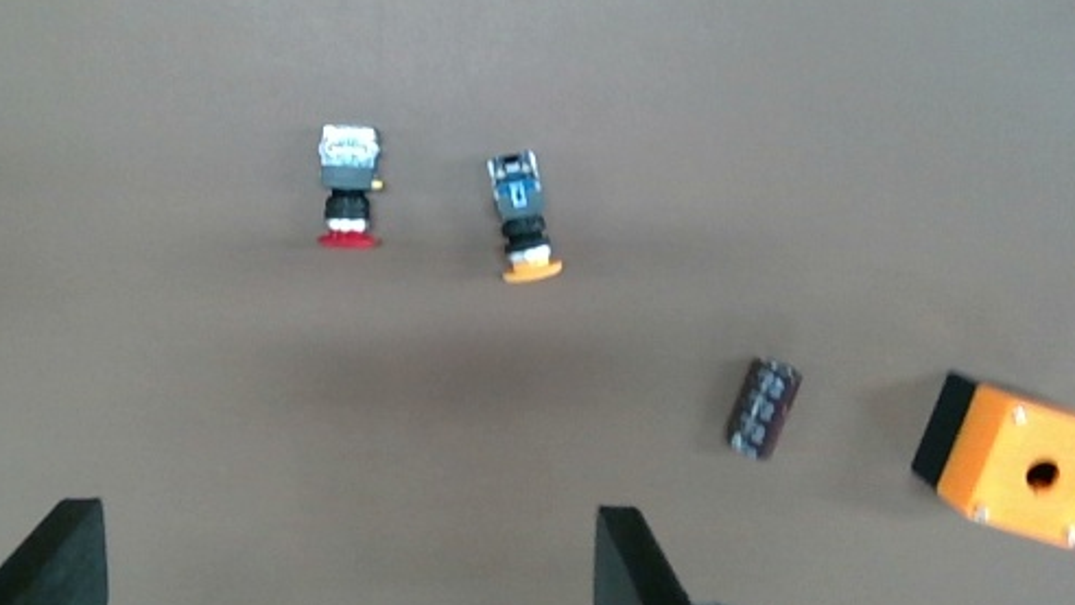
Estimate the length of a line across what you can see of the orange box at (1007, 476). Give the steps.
Real size ≈ 8.3 cm
Endpoints: (990, 524), (1034, 401)
Size in the image = sqrt((1034 - 990)^2 + (524 - 401)^2) = 131 px
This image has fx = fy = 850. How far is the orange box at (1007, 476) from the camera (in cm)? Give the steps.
Distance = focal length * real size / size in the image = 850 * 8.3 / 131 = 53.9 cm
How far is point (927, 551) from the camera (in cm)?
59.4
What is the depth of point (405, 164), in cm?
56.3
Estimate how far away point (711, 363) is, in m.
0.578
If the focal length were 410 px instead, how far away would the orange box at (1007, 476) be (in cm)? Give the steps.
Distance = focal length * real size / size in the image = 410 * 8.3 / 131 = 26.0 cm
